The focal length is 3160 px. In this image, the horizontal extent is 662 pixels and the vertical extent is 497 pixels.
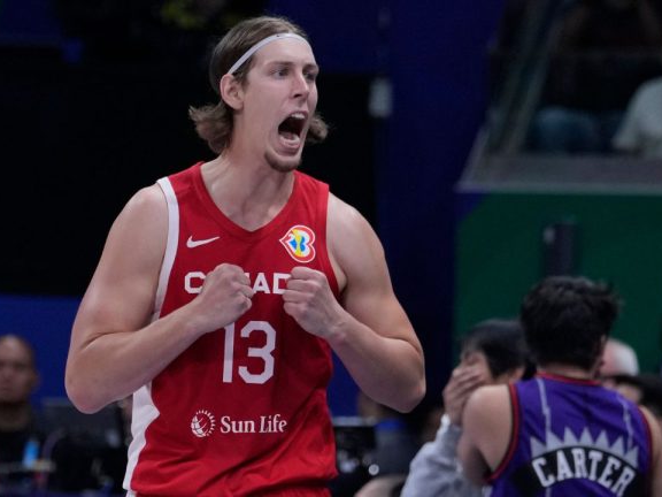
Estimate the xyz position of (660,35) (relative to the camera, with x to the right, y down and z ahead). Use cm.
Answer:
(204, -132, 1958)

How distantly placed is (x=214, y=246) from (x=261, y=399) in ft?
1.29

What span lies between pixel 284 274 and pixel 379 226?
12.0 m

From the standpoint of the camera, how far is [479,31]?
19.7m

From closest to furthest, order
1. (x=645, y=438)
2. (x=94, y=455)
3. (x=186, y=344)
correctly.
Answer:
(x=186, y=344) < (x=645, y=438) < (x=94, y=455)

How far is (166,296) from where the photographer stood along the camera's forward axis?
7.71 metres

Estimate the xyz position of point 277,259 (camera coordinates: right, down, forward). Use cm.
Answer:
(-13, 3, 771)

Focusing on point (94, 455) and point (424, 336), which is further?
point (424, 336)

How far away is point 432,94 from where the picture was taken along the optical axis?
19.8 metres

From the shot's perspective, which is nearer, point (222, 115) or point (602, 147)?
point (222, 115)

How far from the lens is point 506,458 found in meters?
9.18

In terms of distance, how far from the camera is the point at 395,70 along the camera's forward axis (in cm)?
1988

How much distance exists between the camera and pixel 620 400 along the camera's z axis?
9387 mm

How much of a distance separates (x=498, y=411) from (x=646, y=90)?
9886mm

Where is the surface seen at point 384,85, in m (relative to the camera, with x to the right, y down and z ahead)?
(0.33, -1.01, 19.57)

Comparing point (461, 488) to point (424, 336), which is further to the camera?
point (424, 336)

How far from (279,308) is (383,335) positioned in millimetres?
387

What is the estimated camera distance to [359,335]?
7.50 meters

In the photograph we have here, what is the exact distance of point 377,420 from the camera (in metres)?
17.5

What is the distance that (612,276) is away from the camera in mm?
17742

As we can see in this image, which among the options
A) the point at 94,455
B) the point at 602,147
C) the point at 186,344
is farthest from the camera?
the point at 602,147

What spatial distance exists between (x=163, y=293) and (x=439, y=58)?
1214 centimetres

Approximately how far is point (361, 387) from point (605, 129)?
11.3m
